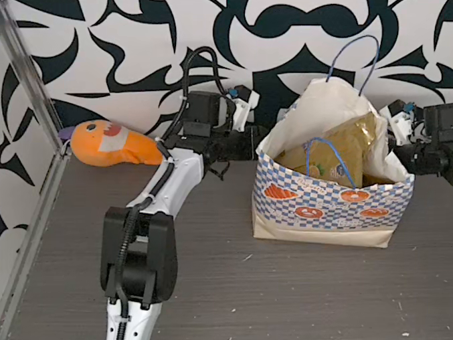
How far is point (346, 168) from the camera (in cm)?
89.6
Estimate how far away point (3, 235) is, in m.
1.039
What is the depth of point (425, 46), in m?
1.089
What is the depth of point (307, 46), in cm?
108.9
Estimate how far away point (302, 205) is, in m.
0.890
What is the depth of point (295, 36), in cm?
106.6
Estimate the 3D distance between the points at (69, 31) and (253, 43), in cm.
38.1
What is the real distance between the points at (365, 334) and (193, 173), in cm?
42.5
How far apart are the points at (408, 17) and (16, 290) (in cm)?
98.1
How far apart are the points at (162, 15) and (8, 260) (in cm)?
60.8
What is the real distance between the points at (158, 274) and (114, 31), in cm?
60.3
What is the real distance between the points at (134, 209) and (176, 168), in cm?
11.5
